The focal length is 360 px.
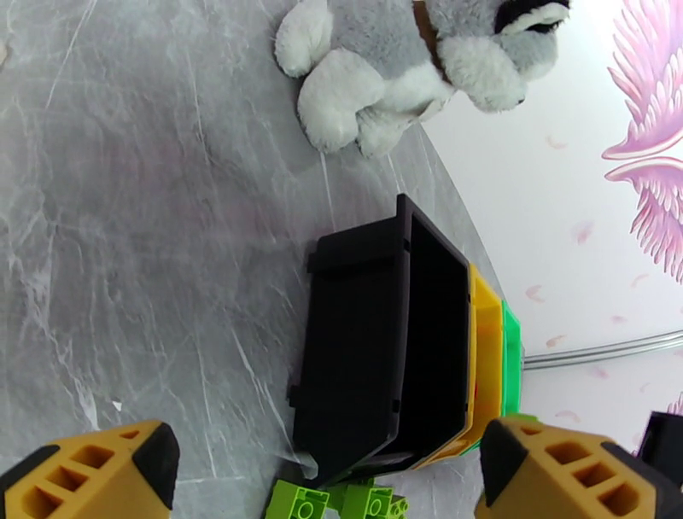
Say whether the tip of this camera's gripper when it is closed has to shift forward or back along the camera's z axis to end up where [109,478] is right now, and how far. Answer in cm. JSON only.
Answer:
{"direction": "back", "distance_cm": 3.5}

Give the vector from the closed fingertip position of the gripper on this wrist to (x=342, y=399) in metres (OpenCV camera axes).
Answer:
(0.004, 0.026, 0.101)

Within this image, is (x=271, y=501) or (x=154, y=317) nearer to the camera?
(x=154, y=317)

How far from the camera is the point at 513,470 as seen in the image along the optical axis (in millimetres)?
70

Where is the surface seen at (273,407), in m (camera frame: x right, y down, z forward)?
(-0.035, 0.087, 0.208)

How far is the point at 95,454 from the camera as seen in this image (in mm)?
67

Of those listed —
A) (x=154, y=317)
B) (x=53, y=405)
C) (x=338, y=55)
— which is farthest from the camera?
(x=338, y=55)

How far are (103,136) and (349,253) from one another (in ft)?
0.538

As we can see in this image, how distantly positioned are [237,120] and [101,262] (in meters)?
0.133

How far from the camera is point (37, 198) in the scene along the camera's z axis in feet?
0.385

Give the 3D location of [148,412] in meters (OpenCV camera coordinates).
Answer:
(-0.089, 0.071, 0.146)

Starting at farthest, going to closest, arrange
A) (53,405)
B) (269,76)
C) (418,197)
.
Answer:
1. (418,197)
2. (269,76)
3. (53,405)

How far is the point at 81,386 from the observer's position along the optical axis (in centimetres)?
12.3

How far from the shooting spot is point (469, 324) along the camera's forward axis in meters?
0.272

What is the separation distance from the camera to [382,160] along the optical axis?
0.370 meters

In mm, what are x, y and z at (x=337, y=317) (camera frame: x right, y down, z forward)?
(4, 31, 223)

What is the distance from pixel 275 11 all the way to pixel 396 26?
14.2cm

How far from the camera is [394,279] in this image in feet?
0.650

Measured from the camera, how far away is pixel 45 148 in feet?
0.396

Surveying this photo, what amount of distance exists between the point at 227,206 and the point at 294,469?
17.5cm

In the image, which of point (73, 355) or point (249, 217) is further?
point (249, 217)

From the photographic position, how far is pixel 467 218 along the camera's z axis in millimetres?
579

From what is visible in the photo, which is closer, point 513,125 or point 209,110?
point 209,110

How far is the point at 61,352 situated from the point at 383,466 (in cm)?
21.7

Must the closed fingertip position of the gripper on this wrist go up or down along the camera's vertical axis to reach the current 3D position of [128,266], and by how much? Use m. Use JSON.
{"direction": "up", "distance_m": 0.049}

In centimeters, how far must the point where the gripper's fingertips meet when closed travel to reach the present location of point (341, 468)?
10.3

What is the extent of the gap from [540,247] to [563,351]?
42.9cm
